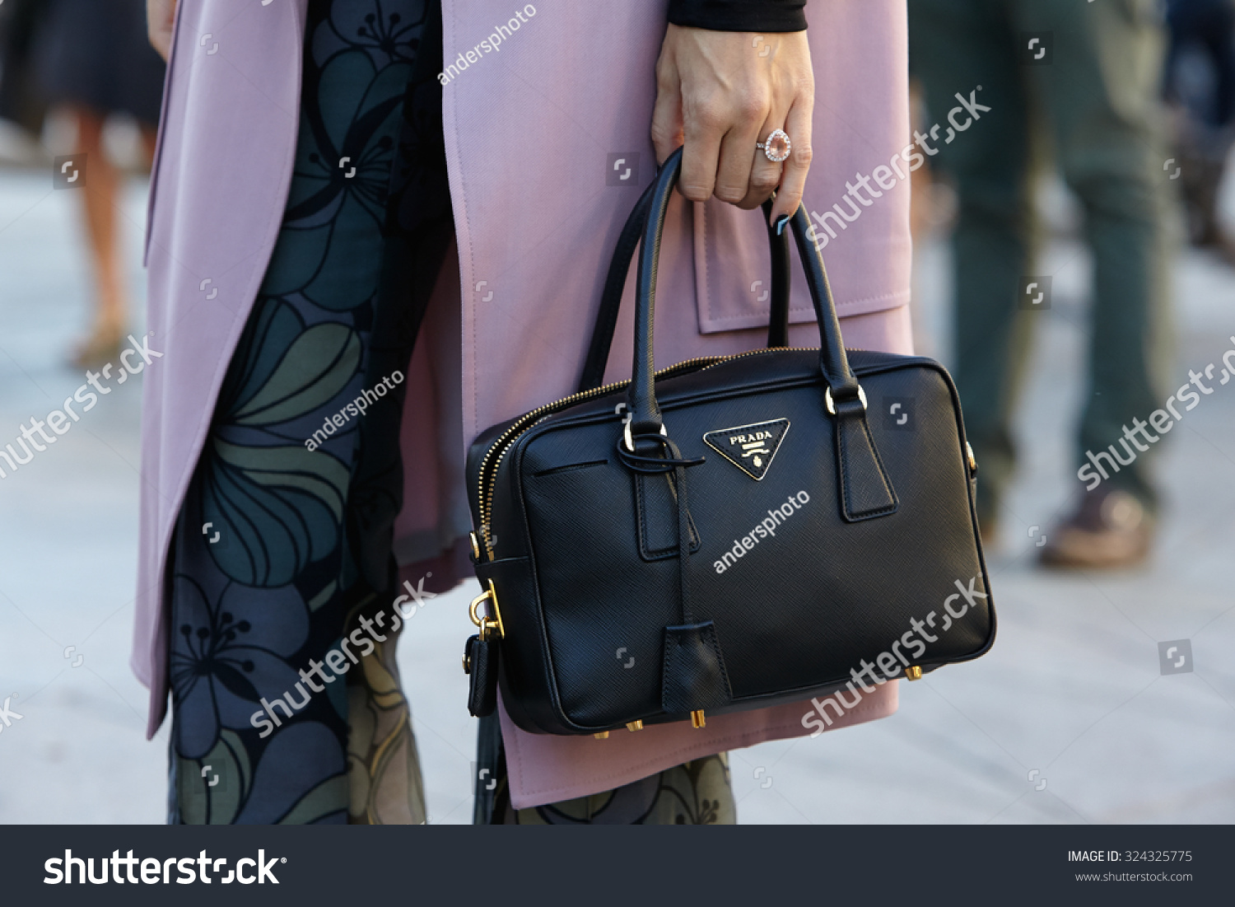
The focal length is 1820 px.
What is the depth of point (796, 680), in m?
1.059
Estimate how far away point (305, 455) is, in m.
1.110
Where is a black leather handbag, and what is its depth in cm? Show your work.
Position in the image: (720, 525)
Endpoints: (473, 605), (972, 456)
Size in pixels = √((972 - 473)² + (605 - 456)²) = 521 px
Real size ≈ 29.8 cm
Distance from the camera = focal length · real size / size in pixels = 1820 · 29.8 / 521 = 104.1 cm
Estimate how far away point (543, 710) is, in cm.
102.9
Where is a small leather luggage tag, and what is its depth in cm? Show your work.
Position in the image: (481, 676)
Endpoints: (478, 637), (482, 717)
Size in pixels = √((482 - 478)² + (717 - 637)²) = 80 px
Real size ≈ 4.6 cm
Distance from the camera = focal length · real size / size in pixels = 1820 · 4.6 / 80 = 104.7 cm
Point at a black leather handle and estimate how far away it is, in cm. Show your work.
Position in the image: (647, 309)
Endpoints: (635, 294), (840, 329)
Size in pixels = √((840 - 635)² + (329 - 294)²) = 208 px
Real size ≈ 11.9 cm
Distance from the camera = focal length · real size / size in pixels = 1820 · 11.9 / 208 = 104.1 cm
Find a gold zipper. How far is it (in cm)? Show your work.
Position in the image: (566, 402)
Endpoints: (477, 483), (855, 350)
Size in pixels = √((855 - 477)² + (483 - 350)²) = 401 px
Real size ≈ 22.9 cm
Distance from the camera = focal length · real size / size in pixels = 1820 · 22.9 / 401 = 103.9 cm
